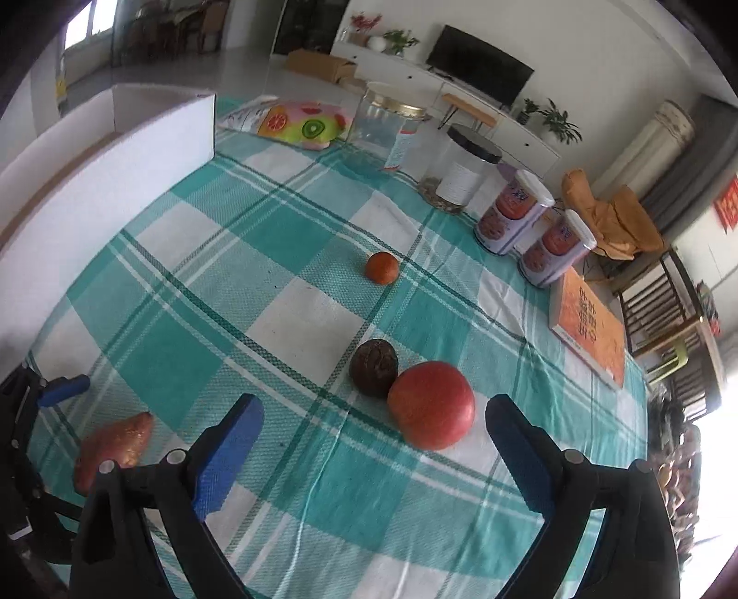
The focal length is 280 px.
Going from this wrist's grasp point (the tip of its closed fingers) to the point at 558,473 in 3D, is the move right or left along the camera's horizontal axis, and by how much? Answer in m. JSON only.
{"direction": "right", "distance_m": 0.051}

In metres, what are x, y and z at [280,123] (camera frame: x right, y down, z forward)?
(-0.140, -0.291, 0.337)

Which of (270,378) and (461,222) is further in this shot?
(461,222)

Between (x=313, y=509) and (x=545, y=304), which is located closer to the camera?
(x=313, y=509)

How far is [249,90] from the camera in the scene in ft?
4.883

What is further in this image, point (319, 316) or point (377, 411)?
point (319, 316)

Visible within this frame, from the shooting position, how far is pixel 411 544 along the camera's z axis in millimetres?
175

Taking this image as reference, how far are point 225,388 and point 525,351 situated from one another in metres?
0.323

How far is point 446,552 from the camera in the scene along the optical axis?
6.97 inches

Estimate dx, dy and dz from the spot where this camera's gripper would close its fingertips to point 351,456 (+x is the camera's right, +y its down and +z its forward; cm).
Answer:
(-1.8, 7.1, 7.1)

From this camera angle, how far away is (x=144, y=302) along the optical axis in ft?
0.639

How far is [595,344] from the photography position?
13.51 inches

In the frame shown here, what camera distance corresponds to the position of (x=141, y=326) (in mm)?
186

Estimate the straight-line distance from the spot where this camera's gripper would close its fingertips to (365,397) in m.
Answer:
0.102

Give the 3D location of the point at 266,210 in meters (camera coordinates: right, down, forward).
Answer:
(-0.121, -0.120, 0.288)

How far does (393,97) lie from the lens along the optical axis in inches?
11.30

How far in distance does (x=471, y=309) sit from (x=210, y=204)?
32.6cm

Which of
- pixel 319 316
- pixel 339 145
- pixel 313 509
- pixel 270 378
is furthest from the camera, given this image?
pixel 339 145

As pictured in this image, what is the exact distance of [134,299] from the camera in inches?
7.55

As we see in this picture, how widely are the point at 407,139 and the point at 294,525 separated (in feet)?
1.460

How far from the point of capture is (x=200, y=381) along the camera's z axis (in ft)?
0.616

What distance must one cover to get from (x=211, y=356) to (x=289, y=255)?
0.409ft

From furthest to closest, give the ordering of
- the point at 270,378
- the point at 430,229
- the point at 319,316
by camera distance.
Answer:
the point at 430,229 > the point at 319,316 > the point at 270,378

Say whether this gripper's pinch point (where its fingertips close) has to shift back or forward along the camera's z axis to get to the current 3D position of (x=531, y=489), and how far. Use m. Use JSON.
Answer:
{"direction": "back", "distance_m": 0.064}

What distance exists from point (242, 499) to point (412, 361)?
0.614 ft

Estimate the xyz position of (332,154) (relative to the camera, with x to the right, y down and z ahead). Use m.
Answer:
(-0.062, -0.246, 0.377)

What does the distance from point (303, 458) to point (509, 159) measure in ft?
8.753
